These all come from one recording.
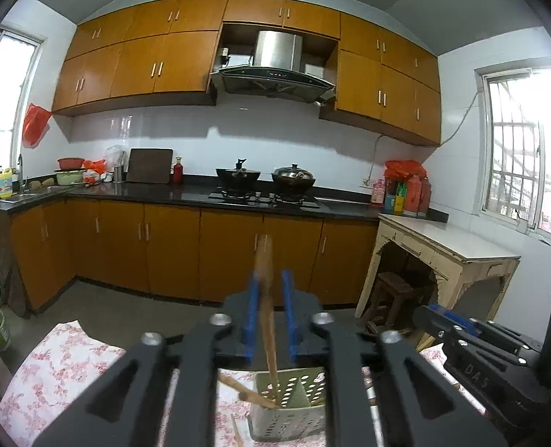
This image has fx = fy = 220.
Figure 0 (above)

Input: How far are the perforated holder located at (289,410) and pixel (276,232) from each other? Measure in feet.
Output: ~3.9 feet.
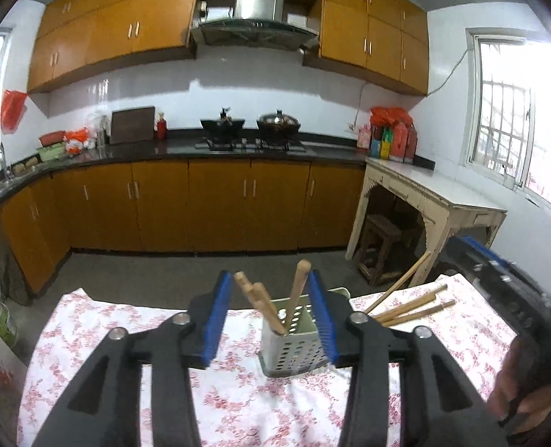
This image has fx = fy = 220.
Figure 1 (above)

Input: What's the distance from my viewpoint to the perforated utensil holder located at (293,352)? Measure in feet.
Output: ~0.9 feet.
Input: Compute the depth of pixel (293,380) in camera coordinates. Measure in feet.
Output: ~1.0 feet.
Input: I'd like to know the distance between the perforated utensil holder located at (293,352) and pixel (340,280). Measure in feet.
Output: ~4.2 feet.
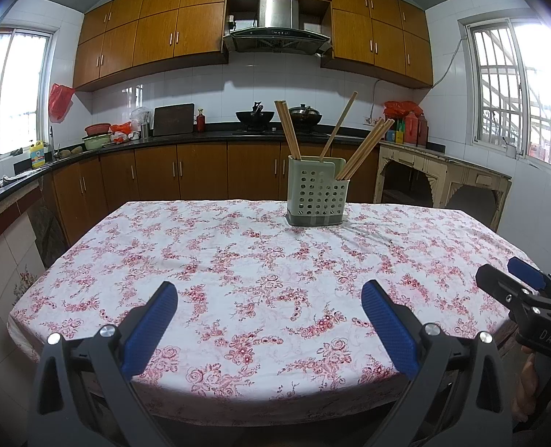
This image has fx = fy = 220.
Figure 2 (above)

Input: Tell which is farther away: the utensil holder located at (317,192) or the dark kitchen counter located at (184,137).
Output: The dark kitchen counter.
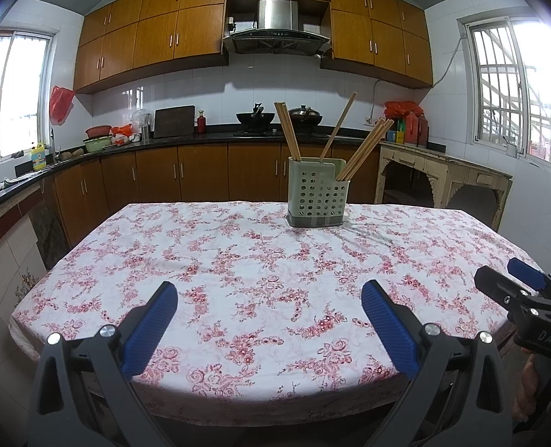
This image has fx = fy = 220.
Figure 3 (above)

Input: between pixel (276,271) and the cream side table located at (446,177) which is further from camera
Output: The cream side table located at (446,177).
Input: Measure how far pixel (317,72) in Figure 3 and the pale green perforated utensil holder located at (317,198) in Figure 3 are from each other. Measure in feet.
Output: ~6.4 feet.
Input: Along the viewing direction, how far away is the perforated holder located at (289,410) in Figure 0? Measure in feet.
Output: ~0.6 feet.
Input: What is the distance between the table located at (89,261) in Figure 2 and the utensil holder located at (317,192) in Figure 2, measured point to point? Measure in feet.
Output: ~1.6 feet.
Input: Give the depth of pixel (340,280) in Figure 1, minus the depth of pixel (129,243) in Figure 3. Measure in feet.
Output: 3.6 feet.
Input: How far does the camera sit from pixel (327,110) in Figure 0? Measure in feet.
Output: ~5.2 feet.
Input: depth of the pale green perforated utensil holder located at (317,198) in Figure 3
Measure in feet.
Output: ~1.5 feet.
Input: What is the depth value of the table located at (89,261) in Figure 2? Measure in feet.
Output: ~1.0 feet.
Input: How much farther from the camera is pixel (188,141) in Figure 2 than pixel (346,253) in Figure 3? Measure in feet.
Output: 3.5 feet.
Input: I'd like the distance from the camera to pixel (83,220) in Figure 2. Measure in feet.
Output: ~4.1 feet.
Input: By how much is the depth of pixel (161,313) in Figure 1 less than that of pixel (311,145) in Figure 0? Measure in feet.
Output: 4.7 feet.
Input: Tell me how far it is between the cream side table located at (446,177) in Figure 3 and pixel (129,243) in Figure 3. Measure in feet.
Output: ~4.2 feet.
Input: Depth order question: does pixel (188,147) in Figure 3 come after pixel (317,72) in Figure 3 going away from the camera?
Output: No.
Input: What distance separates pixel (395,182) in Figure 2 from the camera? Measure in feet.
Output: ~5.4 feet.
